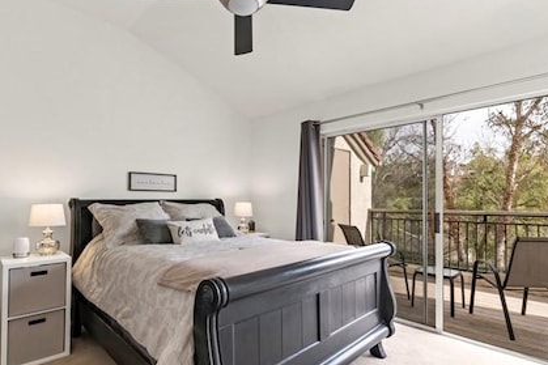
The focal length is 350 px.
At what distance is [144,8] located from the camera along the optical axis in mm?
3392

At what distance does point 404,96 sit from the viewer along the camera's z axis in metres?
3.51

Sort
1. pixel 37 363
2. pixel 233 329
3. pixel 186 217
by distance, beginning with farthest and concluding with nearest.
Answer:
pixel 186 217, pixel 37 363, pixel 233 329

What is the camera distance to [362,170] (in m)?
4.10

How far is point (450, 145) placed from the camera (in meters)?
4.09

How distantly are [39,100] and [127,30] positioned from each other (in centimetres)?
124

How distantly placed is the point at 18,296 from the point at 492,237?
5.08 metres

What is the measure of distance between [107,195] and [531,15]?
398cm

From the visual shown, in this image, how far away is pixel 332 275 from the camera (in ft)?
7.25

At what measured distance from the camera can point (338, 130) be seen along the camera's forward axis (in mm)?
4102

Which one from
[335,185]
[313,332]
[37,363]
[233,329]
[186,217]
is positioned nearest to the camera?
[233,329]

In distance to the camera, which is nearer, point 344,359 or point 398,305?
point 344,359

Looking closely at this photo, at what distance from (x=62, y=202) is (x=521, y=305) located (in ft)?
16.2

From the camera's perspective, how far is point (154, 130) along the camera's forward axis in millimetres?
4026

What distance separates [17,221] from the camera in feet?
9.90

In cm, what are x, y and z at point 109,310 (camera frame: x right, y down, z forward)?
(-115, 89, 240)

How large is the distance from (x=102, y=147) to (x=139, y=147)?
404mm

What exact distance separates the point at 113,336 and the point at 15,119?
211cm

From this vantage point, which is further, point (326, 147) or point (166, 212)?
point (326, 147)

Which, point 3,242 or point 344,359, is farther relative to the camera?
point 3,242

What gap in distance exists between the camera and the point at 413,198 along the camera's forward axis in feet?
11.8

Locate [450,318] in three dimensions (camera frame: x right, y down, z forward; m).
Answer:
(1.77, 1.37, 3.60)

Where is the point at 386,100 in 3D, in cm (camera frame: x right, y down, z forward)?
(115, -85, 365)
